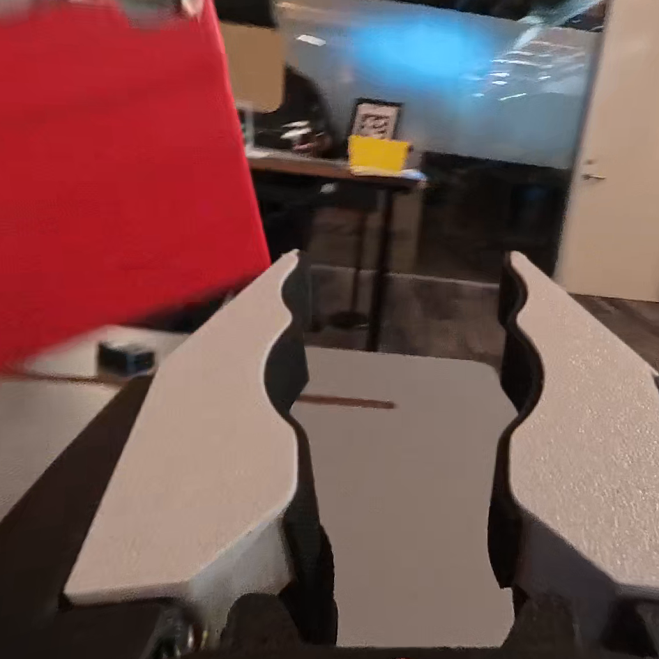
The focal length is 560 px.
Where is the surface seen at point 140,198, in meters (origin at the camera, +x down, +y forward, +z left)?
(-0.046, 0.202, 0.063)

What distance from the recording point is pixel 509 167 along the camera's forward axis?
3.920 metres

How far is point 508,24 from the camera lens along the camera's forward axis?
3.594 meters

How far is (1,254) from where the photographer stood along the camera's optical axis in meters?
0.194

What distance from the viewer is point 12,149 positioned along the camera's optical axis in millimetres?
182

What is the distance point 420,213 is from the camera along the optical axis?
13.447 ft

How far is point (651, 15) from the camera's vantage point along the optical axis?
347.0 cm

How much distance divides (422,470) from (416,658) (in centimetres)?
51.0

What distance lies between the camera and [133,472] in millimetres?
82

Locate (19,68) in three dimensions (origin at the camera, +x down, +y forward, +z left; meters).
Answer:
(-0.076, 0.174, 0.088)

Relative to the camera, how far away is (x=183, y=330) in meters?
2.043

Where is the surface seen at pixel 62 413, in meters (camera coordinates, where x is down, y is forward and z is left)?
(0.081, 0.607, 0.258)

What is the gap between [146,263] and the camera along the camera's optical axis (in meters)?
0.213
